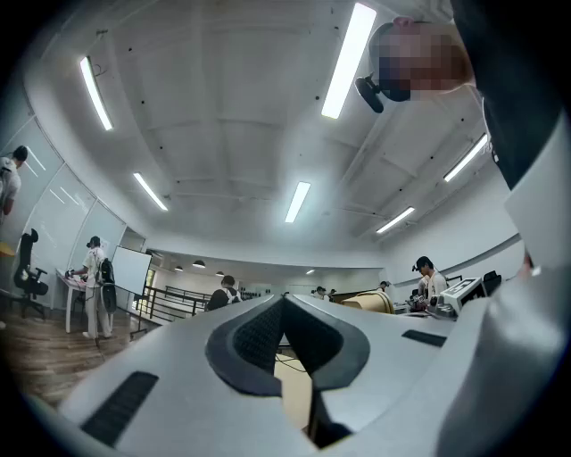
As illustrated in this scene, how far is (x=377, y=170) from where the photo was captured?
2.475 m

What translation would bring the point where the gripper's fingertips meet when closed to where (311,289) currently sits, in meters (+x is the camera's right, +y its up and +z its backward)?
(1.339, -2.781, -5.766)

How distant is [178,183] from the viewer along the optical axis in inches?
121.96

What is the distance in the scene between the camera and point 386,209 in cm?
344.7

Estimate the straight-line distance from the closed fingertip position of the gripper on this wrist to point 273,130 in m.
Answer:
2.705

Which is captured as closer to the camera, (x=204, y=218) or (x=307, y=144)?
(x=307, y=144)

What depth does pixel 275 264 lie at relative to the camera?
377.1cm

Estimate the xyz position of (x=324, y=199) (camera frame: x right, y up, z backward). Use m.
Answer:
(1.132, 0.794, -3.547)

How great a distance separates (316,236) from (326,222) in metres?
0.580

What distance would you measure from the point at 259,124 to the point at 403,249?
553.1cm

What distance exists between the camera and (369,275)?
514.8cm

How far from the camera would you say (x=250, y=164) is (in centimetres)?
277.5

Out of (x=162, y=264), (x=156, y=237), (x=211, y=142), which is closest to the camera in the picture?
(x=211, y=142)

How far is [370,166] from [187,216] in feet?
17.055

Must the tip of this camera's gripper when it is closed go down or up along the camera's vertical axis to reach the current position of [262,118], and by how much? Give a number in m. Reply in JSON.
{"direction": "up", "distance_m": 1.941}

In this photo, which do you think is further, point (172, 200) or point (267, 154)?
point (172, 200)

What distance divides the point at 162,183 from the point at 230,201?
2.053 meters

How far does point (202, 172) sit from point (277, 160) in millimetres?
1888

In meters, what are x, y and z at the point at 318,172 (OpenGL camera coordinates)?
(0.809, 1.251, -2.839)

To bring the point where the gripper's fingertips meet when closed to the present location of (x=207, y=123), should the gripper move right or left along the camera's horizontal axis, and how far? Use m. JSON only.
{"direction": "left", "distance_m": 1.390}

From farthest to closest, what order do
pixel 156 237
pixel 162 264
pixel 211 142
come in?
pixel 162 264
pixel 156 237
pixel 211 142

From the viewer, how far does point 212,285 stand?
5774 millimetres

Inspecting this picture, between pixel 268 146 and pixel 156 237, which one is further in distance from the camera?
pixel 156 237

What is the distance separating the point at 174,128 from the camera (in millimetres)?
1850

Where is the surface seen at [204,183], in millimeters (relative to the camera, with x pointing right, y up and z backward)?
(-2046, 1189, -3172)

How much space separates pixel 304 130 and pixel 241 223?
3083 millimetres

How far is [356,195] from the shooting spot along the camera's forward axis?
3.197 m
